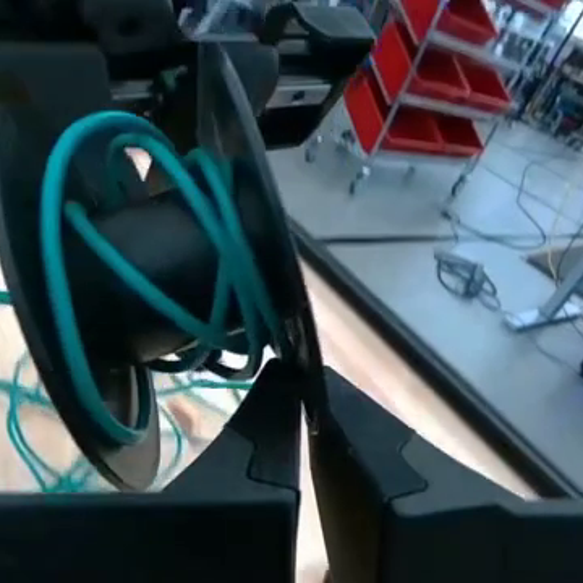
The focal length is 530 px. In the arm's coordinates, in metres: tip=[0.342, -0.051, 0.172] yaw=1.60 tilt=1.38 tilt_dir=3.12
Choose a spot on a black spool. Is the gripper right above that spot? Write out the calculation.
Black spool: pixel (167, 243)
Where the gripper would land: below the picture
Offset right in the picture: about -0.034 m
Offset up in the picture: about 0.018 m
Picture right, in the arm's axes = (cos(yaw), sin(yaw)) = (cos(1.60), sin(1.60)) = (-0.029, 1.000)
Picture up, in the arm's axes = (-sin(yaw), cos(yaw)) = (-1.000, -0.029)
Move = offset right * picture right + offset up * picture up = -0.034 * (-0.029, 1.000) + 0.018 * (-1.000, -0.029) = (-0.017, -0.035) m
Goal = tip + move = (0.342, -0.051) + (-0.017, -0.035) = (0.325, -0.086) m
Distance to move = sqrt((-0.017)^2 + (-0.035)^2) = 0.039 m
Lined up (within 0.02 m)? 0.039 >= 0.02, so no
